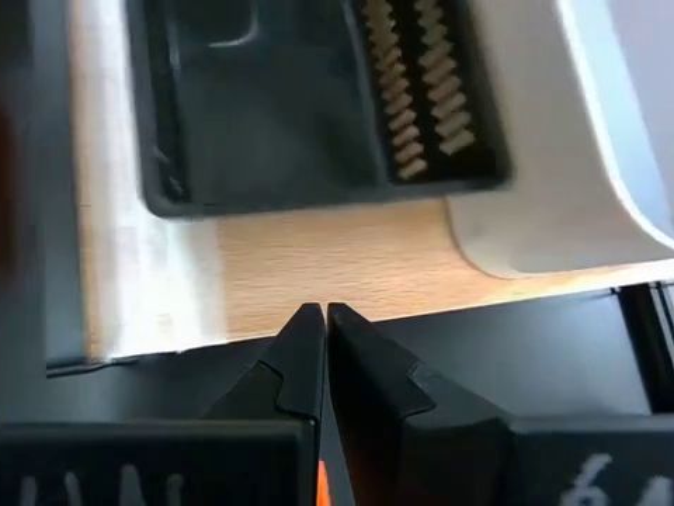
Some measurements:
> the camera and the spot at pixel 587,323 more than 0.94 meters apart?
No.
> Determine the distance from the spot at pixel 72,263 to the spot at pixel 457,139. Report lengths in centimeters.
13.3 centimeters.
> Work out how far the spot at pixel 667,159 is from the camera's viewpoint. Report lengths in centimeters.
24.2 centimeters.
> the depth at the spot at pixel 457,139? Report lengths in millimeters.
169 millimeters.
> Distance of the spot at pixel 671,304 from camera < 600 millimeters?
Yes.
